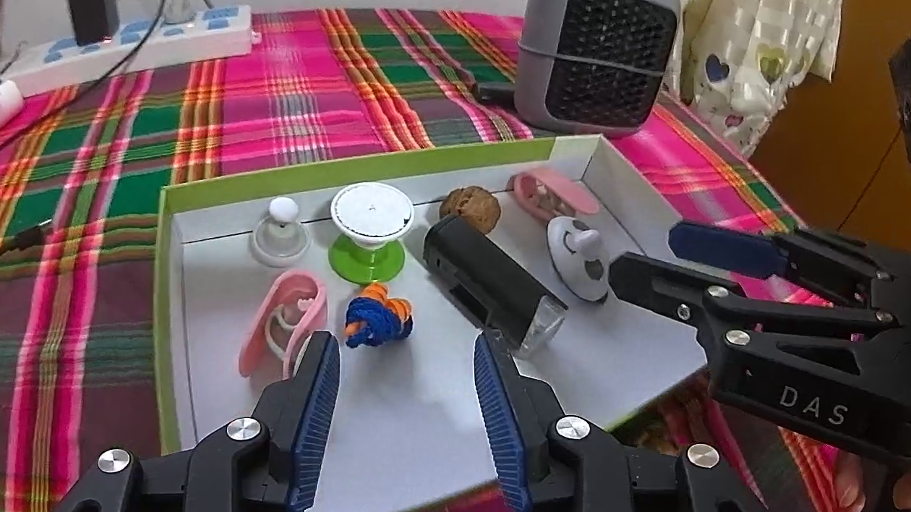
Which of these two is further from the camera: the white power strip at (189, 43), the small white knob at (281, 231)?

the white power strip

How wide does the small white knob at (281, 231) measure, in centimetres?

~2.4cm

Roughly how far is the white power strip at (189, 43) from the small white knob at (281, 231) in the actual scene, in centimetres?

~24.9cm

